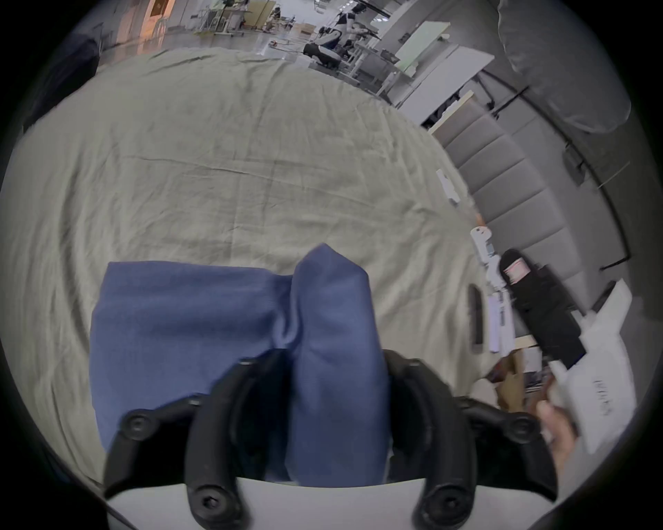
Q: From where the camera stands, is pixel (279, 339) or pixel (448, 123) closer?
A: Checking pixel (279, 339) against pixel (448, 123), the one with less depth is pixel (279, 339).
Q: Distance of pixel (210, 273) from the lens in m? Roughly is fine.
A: Pixel (210, 273) lies at roughly 0.15 m from the camera.
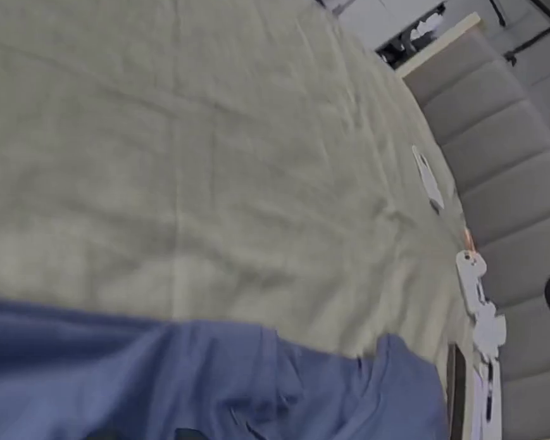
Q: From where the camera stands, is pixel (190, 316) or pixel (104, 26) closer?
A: Checking pixel (190, 316) against pixel (104, 26), the one with less depth is pixel (190, 316).
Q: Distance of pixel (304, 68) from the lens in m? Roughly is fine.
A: Pixel (304, 68) lies at roughly 0.50 m from the camera.
